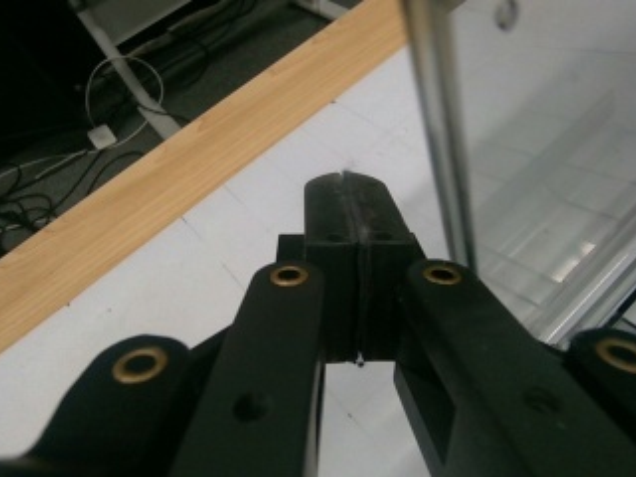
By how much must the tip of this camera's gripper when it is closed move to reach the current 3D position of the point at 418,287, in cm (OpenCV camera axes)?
(1.3, 1.3, -3.1)

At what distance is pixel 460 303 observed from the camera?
0.071 m

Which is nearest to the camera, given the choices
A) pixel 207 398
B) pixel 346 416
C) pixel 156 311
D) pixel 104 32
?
pixel 207 398

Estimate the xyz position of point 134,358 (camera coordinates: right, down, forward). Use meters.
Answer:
(-0.027, 0.017, 0.062)

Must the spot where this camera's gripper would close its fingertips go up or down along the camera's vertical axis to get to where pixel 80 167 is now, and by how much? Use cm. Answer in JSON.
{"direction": "up", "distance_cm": 23.2}

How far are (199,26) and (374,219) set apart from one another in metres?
1.946

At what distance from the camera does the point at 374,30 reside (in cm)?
34.3

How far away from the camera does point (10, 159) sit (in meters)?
1.540

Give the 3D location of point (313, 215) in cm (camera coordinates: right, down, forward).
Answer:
(-0.1, -0.5, 9.8)

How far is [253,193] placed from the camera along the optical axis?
0.830 feet

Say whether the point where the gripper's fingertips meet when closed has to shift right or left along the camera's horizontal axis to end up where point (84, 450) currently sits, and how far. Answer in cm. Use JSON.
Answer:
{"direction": "left", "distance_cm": 3.1}

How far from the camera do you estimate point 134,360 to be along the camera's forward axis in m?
0.062

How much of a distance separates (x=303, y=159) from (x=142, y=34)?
4.742 ft

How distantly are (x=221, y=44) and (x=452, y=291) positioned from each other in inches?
70.38

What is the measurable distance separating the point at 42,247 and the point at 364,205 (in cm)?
28.4

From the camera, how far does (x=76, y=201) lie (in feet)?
4.438

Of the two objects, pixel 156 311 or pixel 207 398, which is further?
pixel 156 311

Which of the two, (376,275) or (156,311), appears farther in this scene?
(156,311)

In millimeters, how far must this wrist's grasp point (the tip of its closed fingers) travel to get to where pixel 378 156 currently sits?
147

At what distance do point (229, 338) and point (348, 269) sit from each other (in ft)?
0.105

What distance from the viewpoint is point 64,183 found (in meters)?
1.413

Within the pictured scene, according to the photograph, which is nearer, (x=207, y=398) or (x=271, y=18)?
(x=207, y=398)

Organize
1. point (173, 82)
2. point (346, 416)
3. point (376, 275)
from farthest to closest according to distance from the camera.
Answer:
point (173, 82), point (346, 416), point (376, 275)

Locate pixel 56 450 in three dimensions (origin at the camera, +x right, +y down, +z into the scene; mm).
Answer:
(-30, 24, 49)

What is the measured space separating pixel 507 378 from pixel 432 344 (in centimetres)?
1.5

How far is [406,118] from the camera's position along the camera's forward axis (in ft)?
0.840

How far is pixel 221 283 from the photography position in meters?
0.224
